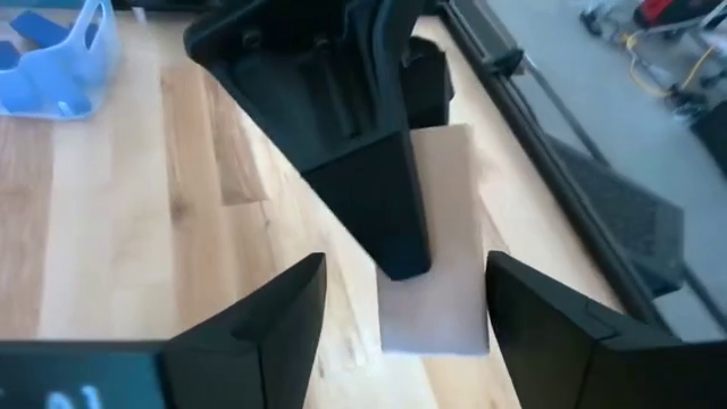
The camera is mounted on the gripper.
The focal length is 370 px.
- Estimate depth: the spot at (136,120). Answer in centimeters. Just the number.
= 35.6
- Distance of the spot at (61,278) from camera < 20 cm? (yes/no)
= No
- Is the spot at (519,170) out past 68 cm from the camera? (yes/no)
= No
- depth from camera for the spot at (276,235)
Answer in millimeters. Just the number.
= 329
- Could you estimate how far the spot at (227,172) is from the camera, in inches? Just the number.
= 13.8
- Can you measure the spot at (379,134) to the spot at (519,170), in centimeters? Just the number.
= 39.5
